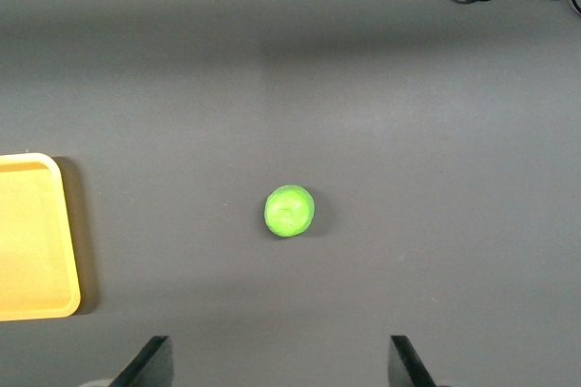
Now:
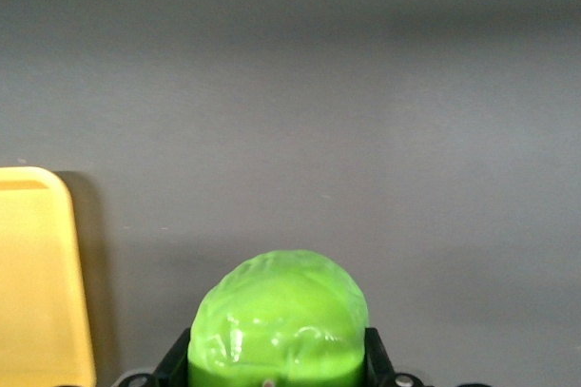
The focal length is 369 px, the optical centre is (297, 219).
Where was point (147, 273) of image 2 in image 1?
[116, 223]
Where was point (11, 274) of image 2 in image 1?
[22, 229]
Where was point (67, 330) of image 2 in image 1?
[61, 266]
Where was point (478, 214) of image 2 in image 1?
[328, 171]
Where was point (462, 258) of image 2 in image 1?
[320, 200]
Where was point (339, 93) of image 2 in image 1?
[233, 97]
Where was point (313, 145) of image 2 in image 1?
[219, 131]
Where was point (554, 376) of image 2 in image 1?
[388, 276]
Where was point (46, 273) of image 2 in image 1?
[46, 227]
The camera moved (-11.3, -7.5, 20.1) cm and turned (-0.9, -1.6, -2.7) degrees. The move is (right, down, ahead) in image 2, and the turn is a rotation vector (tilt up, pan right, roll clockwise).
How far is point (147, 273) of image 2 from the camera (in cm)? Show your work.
Match in image 1: (116, 223)
Lens distortion: small
With the camera's turn undone = (116, 223) rotated by (0.9, 1.6, 2.7) degrees = (129, 209)
Disparity in y = 209 - 273 = -64 px
Pixels from centre = 209 - 219 = -10 px
Depth = (focal length × move down - pixels from centre × move ahead) / disparity = (369 × (-7.5) - (-10) × 20.1) / (-64) = (-2767.5 - (-201)) / (-64) = -2566.5 / (-64) = 40.1 cm
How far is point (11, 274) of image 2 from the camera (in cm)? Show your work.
Match in image 1: (22, 229)
Lens distortion: small
With the camera's turn undone = (22, 229) rotated by (0.9, 1.6, 2.7) degrees = (38, 211)
Disparity in y = 211 - 274 = -63 px
Pixels from centre = 211 - 219 = -8 px
Depth = (focal length × move down - pixels from centre × move ahead) / disparity = (369 × (-7.5) - (-8) × 20.1) / (-63) = (-2767.5 - (-160.8)) / (-63) = -2606.7 / (-63) = 41.4 cm
